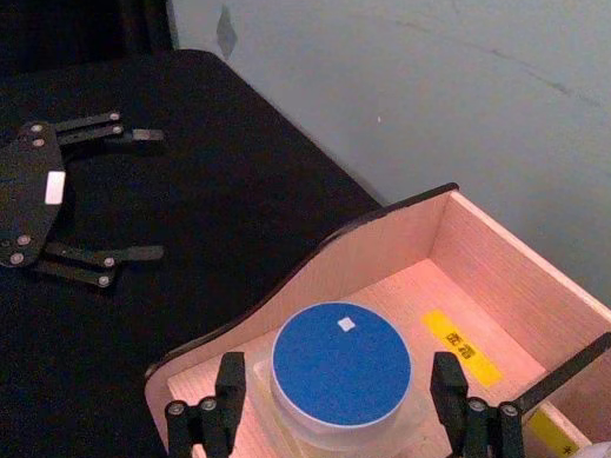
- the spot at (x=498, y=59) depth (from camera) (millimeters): 307
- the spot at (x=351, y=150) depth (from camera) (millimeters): 494
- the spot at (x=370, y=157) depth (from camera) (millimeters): 471
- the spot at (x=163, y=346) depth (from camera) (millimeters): 336
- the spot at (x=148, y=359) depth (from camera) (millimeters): 328
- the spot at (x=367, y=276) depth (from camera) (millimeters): 270
